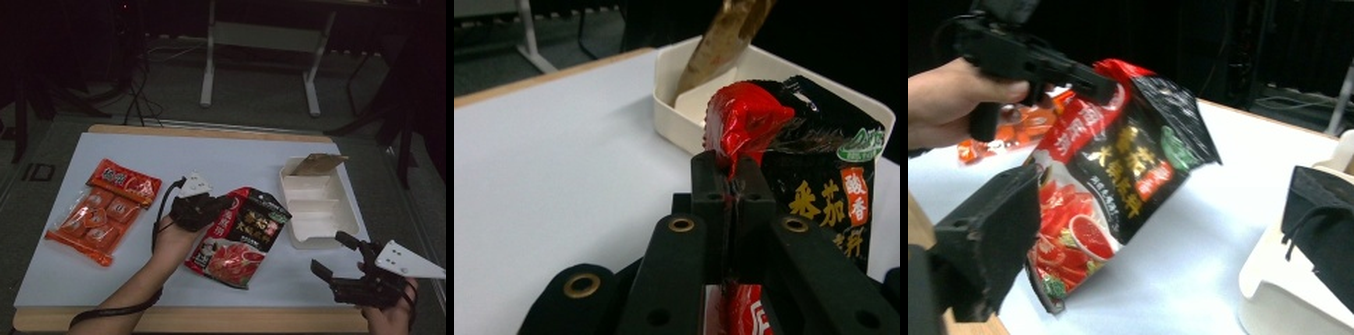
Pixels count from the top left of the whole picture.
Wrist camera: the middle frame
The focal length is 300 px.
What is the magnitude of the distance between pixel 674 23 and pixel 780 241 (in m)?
1.441

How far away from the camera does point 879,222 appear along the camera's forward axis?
12.40 inches

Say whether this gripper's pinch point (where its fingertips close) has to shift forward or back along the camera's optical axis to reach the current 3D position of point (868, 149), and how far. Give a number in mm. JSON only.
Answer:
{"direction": "forward", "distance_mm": 38}

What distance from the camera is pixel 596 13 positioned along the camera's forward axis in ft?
7.531

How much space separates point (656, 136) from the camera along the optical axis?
1.194 ft

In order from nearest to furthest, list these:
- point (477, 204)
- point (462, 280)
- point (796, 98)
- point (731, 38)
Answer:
point (796, 98) → point (462, 280) → point (477, 204) → point (731, 38)

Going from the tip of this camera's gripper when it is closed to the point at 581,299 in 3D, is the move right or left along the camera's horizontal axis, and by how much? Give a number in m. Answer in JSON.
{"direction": "left", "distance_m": 0.033}

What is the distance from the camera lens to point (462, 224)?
0.248m

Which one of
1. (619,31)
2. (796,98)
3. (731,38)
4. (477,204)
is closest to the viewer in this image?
(796,98)

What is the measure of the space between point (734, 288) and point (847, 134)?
92 mm

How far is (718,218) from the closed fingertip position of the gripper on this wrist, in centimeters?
3.4

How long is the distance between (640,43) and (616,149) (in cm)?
127.7

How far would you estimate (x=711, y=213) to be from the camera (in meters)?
0.079

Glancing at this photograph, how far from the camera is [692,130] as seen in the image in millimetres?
313

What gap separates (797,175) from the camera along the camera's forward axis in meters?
0.139

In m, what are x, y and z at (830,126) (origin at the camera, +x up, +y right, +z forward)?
(0.017, 0.064, 0.123)

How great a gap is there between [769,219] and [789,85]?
72 millimetres

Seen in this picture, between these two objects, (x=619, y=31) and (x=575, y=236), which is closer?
(x=575, y=236)

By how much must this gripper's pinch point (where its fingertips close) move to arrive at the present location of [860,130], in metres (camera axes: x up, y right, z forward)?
(0.025, 0.071, 0.025)

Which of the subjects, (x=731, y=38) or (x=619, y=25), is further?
(x=619, y=25)

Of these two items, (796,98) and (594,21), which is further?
(594,21)

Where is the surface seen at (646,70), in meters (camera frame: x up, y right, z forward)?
(0.152, -0.047, 0.479)

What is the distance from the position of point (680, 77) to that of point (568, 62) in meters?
1.564

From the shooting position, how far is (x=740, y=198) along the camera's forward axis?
7.8cm

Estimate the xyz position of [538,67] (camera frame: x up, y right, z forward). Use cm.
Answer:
(52.0, -72.1, 161.2)

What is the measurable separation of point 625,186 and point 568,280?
24.3 cm

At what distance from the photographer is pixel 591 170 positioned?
0.310 metres
